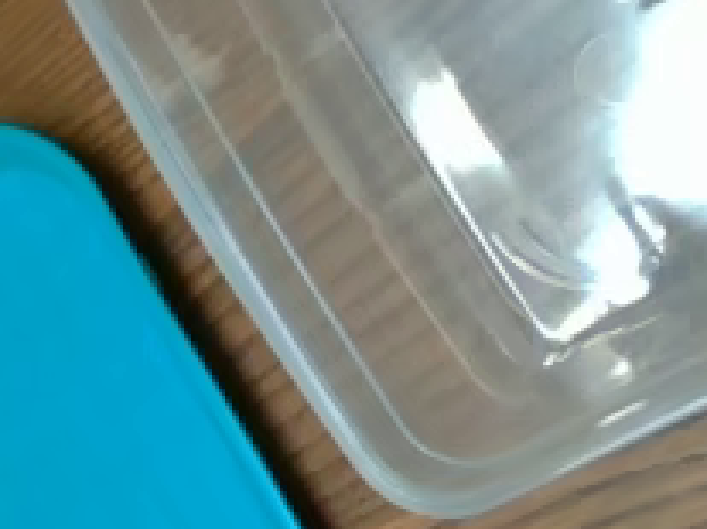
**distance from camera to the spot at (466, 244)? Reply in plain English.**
The estimated depth of the spot at (466, 244) from the camera is 30 centimeters.

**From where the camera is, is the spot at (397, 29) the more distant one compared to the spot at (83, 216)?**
No.

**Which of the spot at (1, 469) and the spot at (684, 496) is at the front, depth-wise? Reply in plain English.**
From the camera's viewpoint, the closer of the spot at (1, 469) and the spot at (684, 496) is the spot at (684, 496).

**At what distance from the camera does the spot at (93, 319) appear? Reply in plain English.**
The camera sees the spot at (93, 319) at a depth of 35 centimeters.

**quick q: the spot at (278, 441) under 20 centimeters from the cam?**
No.

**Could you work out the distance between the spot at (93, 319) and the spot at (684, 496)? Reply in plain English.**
The segment joining the spot at (93, 319) and the spot at (684, 496) has a length of 19 centimeters.

